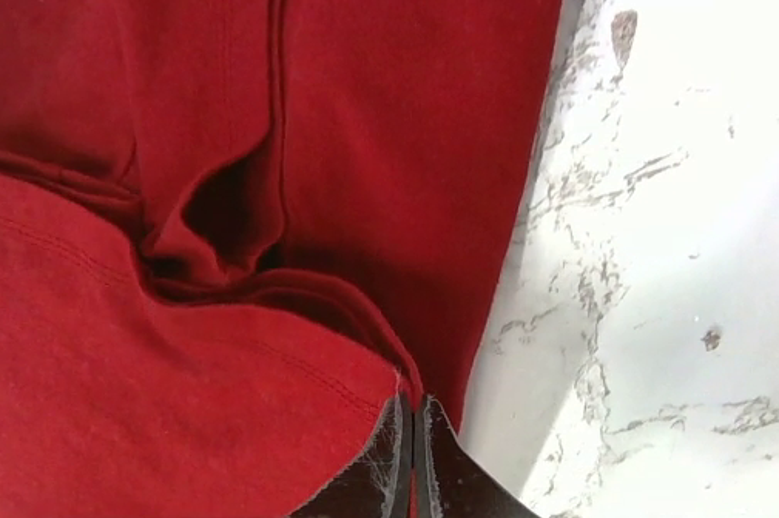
The arm's lateral step to align the jaws with the red cloth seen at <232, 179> is 6.6 cm to the left.
Moving straight along its axis, the tool tip reaches the level of the marble seen at <698, 356> after 3.6 cm.
I need to move sideways to line up with the marble seen at <698, 356>, and the move is 8.9 cm to the right.
